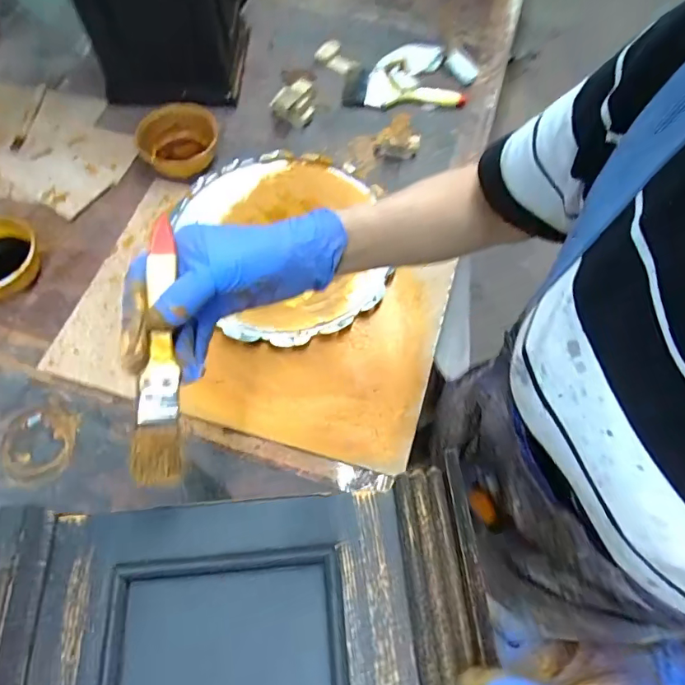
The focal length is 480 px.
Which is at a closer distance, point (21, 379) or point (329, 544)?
point (329, 544)

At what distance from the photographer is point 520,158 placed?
0.315 m

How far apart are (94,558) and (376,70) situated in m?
0.754

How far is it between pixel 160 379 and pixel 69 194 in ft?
1.806

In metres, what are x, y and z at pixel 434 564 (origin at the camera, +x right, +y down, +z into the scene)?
(0.057, 0.138, 0.299)

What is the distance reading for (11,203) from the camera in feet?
2.243

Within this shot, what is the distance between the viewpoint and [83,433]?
1.786 feet

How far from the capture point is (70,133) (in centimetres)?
71.9

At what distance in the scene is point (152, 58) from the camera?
815 mm

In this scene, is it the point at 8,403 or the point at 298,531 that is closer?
the point at 298,531

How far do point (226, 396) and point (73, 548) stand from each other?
26.0 cm

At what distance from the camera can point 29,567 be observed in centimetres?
29.8

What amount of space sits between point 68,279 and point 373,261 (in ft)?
1.492

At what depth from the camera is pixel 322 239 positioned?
319 millimetres

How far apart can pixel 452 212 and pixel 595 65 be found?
6.881 ft

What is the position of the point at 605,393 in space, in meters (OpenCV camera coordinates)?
(0.130, 0.025, 0.240)

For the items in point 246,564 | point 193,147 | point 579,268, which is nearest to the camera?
point 579,268

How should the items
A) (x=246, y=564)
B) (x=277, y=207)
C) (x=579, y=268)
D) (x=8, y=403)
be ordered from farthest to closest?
1. (x=277, y=207)
2. (x=8, y=403)
3. (x=246, y=564)
4. (x=579, y=268)

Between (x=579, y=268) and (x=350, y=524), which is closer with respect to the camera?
(x=579, y=268)

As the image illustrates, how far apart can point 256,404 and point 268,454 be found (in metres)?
0.059

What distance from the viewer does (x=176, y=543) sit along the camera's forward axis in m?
0.311

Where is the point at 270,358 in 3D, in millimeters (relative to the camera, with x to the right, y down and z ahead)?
(-85, 19, 573)

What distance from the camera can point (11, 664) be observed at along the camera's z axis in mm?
274
